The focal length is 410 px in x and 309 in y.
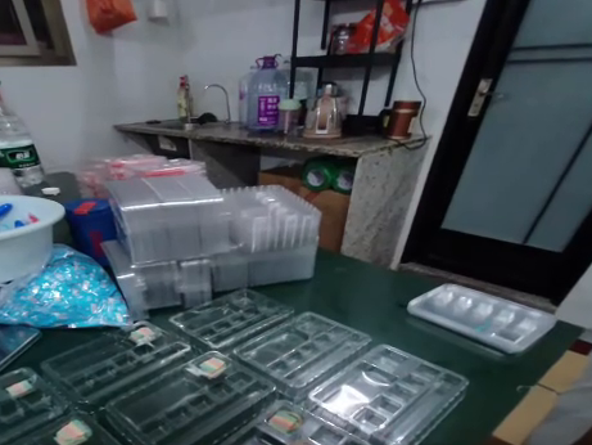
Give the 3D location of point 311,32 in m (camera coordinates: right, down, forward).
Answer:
(0.033, -0.932, 1.867)

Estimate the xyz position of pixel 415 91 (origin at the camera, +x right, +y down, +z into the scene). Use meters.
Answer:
(0.413, -0.604, 1.776)

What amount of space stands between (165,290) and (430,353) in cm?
36.8

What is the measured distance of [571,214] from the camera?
5.838 feet

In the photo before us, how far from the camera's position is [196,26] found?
226.2cm

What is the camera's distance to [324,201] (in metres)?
1.83

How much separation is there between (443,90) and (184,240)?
1.58 meters

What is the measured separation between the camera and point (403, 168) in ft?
5.82

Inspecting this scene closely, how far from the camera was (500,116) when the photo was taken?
6.212 ft

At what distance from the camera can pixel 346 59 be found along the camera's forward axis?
1.85 meters

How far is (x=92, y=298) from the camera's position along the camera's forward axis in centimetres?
50.6

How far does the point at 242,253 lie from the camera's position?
58.4cm

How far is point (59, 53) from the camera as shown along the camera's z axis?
2085 mm

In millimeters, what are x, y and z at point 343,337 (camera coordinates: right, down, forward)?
(62, 196, 510)
